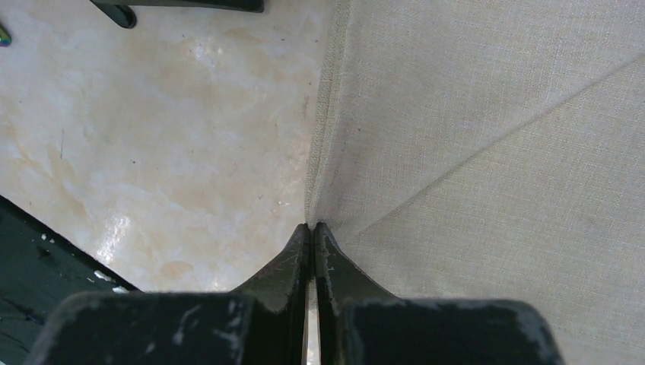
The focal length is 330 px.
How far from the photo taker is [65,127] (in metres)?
0.20

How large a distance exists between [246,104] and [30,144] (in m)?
0.15

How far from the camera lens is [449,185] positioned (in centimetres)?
18.1

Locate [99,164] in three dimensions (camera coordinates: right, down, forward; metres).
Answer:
(-0.142, -0.013, 0.207)

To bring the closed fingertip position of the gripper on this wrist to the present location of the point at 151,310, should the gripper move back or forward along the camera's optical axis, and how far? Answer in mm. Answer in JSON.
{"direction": "back", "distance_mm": 117}

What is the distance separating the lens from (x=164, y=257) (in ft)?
0.71

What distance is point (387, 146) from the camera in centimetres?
17.9

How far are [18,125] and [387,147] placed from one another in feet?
0.76

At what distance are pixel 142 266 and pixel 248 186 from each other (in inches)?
3.79

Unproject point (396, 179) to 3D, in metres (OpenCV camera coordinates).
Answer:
(0.041, -0.003, 0.182)

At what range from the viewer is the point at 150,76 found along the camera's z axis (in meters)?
0.19

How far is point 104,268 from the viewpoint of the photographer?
22.4 centimetres

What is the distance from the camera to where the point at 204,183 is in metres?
0.20

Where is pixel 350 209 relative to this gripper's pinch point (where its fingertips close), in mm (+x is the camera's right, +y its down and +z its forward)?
(20, -6, 39)

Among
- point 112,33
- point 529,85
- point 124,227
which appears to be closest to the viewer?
point 529,85

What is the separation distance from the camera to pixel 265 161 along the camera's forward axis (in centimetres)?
19.3

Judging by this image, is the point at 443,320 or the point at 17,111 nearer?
the point at 443,320

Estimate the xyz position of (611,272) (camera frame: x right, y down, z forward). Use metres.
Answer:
(0.159, 0.048, 0.179)

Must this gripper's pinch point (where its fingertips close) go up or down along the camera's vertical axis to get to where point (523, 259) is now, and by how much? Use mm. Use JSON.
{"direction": "down", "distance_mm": 22}

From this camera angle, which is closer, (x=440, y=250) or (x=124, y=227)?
(x=440, y=250)

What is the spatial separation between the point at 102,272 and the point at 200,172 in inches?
4.18

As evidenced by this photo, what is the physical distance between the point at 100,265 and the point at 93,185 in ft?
0.19

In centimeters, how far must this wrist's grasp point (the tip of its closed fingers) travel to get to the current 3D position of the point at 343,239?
4.9

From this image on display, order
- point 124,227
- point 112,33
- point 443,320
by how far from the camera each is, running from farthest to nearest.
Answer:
point 124,227, point 112,33, point 443,320

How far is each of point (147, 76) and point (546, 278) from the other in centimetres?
25.7

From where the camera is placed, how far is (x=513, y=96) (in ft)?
0.54

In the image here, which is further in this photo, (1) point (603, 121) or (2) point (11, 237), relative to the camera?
(2) point (11, 237)
